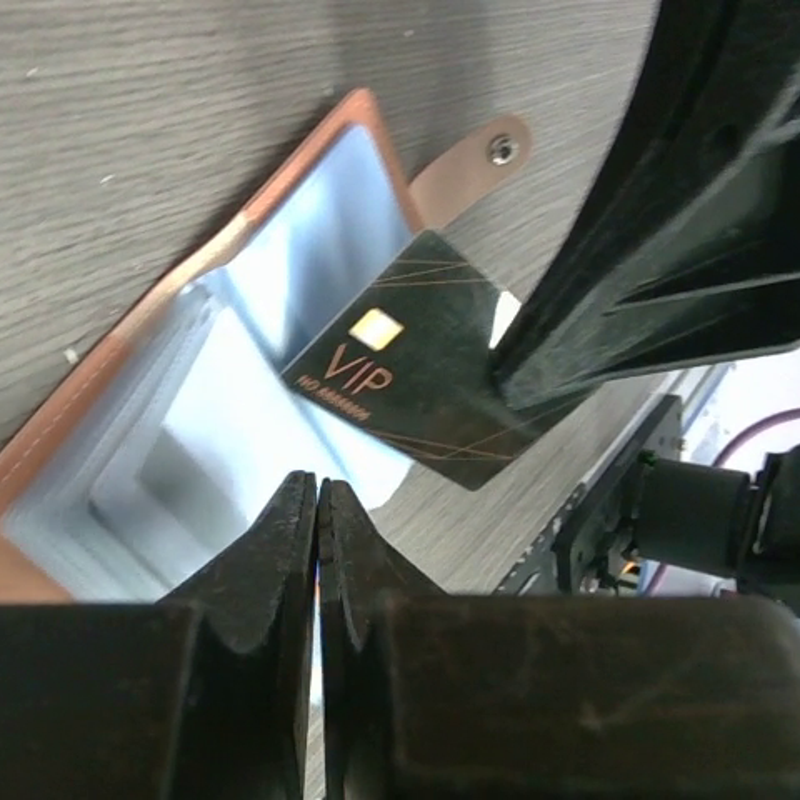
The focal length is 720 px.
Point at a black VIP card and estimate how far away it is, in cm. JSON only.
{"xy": [392, 367], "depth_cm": 18.5}
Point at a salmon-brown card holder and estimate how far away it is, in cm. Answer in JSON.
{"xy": [137, 474], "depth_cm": 14.3}
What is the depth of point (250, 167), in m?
0.178
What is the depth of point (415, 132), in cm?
23.0
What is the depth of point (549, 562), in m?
0.368
